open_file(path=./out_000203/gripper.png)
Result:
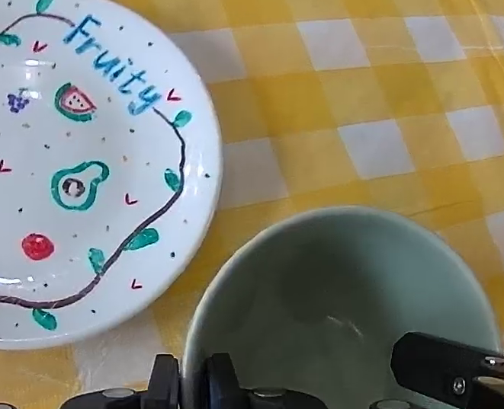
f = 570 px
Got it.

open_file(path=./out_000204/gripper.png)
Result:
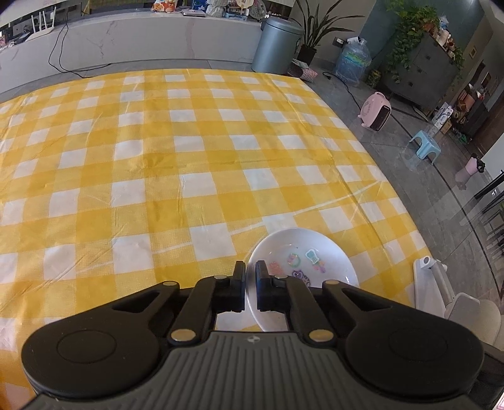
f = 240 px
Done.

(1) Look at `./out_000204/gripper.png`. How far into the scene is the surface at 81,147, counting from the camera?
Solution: 19.4 centimeters
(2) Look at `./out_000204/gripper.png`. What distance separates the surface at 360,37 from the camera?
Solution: 160.4 centimeters
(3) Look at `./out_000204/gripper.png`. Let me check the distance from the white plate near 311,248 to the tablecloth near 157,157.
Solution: 16.6 centimeters
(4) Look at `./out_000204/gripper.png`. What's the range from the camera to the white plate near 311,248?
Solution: 18.6 centimeters
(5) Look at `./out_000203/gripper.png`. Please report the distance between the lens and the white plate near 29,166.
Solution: 19.7 centimeters
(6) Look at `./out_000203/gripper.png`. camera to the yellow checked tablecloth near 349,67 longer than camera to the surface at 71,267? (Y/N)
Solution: Y
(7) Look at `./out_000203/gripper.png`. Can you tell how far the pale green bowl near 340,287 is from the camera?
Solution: 18.1 centimeters
